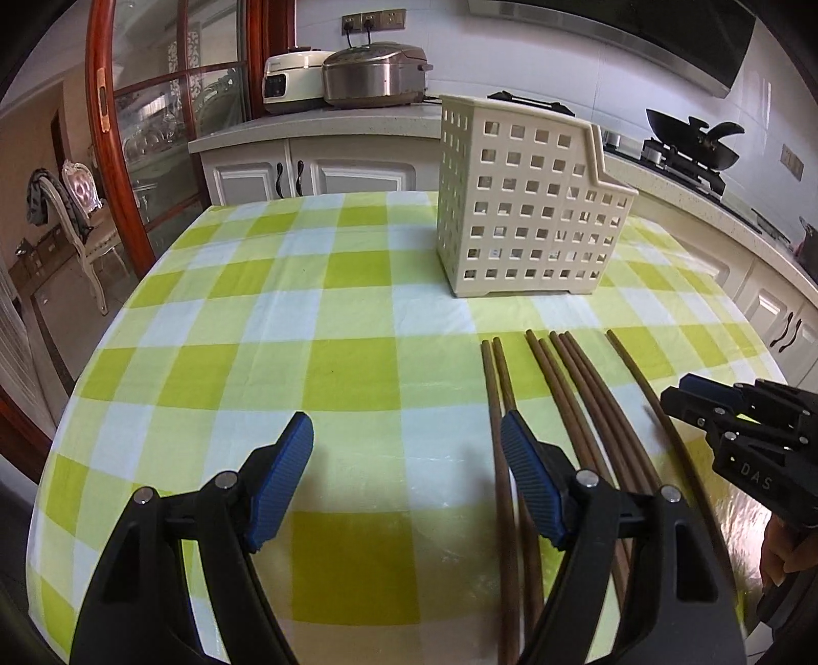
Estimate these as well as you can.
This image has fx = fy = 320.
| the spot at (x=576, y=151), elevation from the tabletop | 12.6 cm |
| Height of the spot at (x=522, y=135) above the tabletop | 12.9 cm |
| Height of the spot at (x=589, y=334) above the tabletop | 0.0 cm |
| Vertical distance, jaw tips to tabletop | 3.5 cm |
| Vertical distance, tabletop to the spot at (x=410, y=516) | 0.0 cm |
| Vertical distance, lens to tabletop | 15.3 cm |
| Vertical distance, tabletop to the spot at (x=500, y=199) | 8.4 cm |
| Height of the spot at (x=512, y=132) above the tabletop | 13.1 cm |
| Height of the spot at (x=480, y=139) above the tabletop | 12.4 cm |
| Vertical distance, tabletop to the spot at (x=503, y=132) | 13.0 cm |
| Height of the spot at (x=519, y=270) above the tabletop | 2.7 cm |
